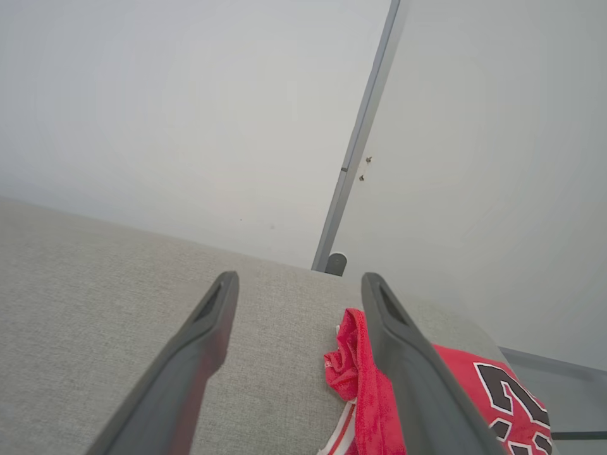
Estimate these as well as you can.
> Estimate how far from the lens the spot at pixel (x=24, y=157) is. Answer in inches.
22.9 inches.
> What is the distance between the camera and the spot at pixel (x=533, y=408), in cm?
26.6 centimeters.
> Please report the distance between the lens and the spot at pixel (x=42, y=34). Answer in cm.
47.0 centimeters.
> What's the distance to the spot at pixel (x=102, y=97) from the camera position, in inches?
20.4 inches.
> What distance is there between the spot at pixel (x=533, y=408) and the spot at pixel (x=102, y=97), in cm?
71.2 centimeters.
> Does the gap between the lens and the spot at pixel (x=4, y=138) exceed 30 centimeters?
Yes.
